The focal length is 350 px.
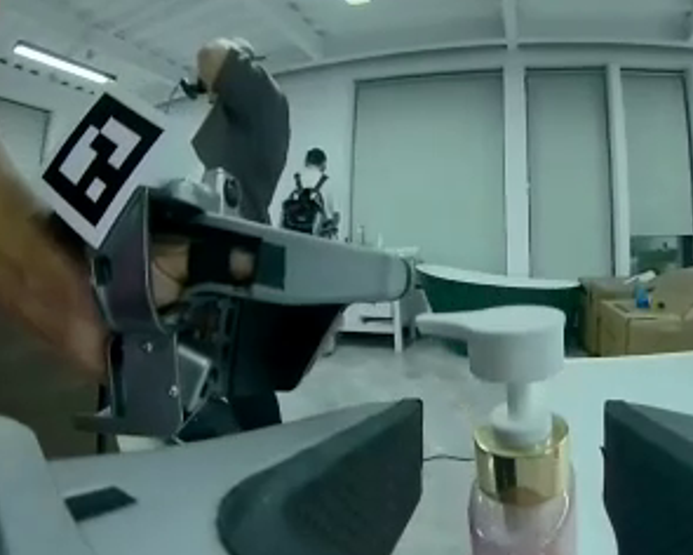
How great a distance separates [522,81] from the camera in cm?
271.6

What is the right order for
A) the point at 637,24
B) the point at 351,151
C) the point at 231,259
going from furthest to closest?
the point at 351,151 > the point at 637,24 > the point at 231,259

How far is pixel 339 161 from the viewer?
368.1 centimetres

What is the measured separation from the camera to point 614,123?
7.616 feet

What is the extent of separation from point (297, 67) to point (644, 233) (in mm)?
3984

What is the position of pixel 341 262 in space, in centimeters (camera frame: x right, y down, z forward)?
(-0.3, -0.8, 18.9)

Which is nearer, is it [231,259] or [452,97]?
[231,259]

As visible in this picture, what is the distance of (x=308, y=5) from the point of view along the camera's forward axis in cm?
285.8

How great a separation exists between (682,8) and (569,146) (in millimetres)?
1696

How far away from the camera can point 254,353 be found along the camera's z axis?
23.7cm

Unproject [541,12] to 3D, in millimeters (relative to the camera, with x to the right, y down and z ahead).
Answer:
(1477, -2329, 2255)

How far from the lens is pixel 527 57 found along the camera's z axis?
8.750 ft

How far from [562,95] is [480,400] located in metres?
2.817

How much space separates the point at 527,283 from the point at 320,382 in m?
1.663

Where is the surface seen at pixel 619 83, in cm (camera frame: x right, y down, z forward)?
(232.8, -180.2, 226.0)

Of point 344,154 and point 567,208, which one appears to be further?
point 344,154

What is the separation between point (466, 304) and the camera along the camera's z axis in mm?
2524

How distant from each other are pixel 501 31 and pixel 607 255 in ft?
7.682

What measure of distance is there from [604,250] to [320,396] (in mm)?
2618

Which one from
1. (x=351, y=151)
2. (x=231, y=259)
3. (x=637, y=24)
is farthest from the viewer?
(x=351, y=151)

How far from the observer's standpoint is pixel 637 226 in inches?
95.82

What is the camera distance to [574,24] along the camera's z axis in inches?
87.87

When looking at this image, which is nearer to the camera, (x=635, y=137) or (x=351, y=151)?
(x=635, y=137)
